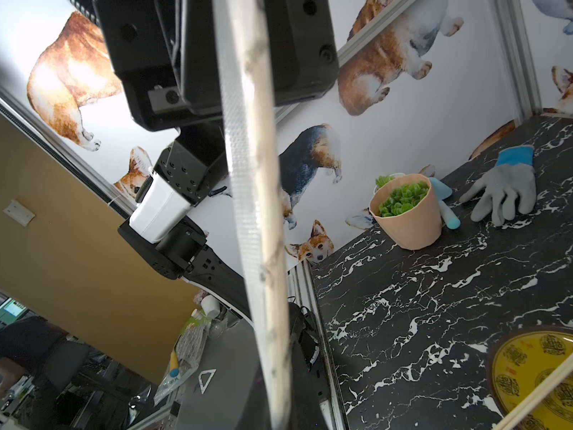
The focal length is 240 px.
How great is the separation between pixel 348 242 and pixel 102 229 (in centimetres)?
84.7

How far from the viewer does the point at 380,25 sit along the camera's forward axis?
555 mm

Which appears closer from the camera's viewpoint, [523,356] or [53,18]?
[523,356]

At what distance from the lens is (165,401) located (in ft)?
2.510

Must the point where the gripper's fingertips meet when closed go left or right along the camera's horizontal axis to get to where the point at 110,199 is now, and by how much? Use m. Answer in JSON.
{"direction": "left", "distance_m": 0.480}

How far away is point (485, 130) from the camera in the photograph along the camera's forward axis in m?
0.682

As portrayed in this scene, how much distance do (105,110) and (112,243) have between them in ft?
1.568

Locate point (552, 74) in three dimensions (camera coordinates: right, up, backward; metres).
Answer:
(0.621, 0.305, -0.571)

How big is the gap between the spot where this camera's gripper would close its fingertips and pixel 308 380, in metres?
0.025

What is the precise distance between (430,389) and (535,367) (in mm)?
135

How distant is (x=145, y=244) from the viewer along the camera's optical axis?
14.47 inches

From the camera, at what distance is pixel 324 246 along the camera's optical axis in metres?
0.809

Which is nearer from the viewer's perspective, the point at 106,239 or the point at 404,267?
the point at 404,267

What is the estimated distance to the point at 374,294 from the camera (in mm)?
560

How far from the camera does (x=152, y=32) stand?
0.321 feet

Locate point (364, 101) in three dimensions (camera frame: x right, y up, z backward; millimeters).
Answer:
(202, 274, -631)

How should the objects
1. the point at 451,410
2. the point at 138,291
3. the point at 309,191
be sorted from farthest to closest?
the point at 138,291
the point at 309,191
the point at 451,410

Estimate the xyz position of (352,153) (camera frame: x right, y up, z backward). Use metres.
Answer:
(0.188, 0.162, -0.685)

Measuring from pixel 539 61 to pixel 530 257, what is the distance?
18.55 inches

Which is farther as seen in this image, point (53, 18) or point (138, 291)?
point (138, 291)

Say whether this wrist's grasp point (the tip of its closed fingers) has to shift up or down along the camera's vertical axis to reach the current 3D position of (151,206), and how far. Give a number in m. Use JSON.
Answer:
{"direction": "up", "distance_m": 0.062}

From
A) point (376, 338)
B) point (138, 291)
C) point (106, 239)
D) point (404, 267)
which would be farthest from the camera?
point (138, 291)

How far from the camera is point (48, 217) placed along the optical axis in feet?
2.665

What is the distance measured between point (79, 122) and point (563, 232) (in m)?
1.028

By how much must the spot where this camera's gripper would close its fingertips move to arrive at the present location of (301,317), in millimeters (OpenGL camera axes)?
(27, -153, -421)

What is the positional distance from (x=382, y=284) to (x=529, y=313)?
248 mm

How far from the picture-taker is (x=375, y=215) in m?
0.590
